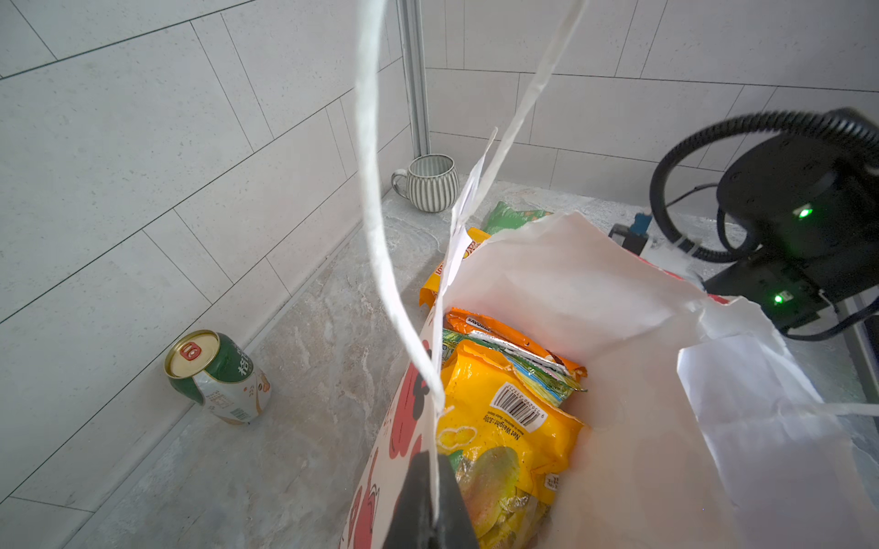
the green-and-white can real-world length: 11.8 cm.
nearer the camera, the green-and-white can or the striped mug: The green-and-white can.
